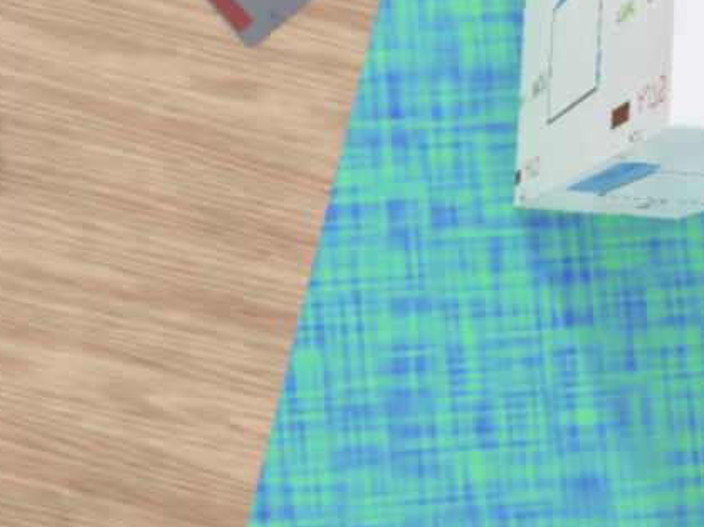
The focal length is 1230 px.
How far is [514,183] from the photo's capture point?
0.469 metres

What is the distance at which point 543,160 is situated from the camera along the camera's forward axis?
427 mm

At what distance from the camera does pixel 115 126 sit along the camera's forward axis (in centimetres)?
45.6

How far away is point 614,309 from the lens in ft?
1.540

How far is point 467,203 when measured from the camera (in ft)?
1.532

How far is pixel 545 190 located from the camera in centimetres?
42.1

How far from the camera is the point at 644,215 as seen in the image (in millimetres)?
470

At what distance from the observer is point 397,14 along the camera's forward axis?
0.470m

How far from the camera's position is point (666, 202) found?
43.1 centimetres
